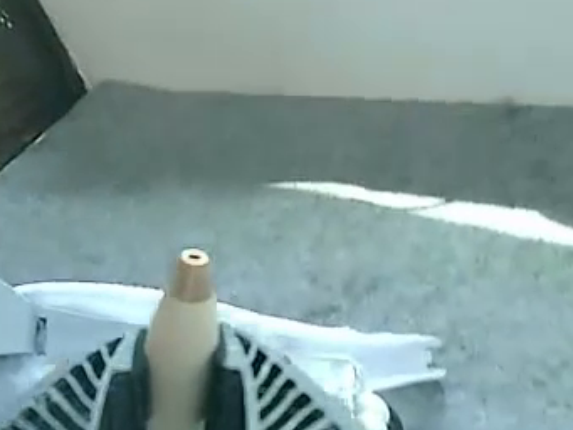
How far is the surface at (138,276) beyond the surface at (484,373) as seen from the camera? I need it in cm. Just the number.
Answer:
16.2
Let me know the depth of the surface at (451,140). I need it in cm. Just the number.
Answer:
55.6
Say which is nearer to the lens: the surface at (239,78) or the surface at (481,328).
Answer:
surface at (481,328)
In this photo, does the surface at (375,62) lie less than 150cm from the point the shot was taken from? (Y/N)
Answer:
Y.
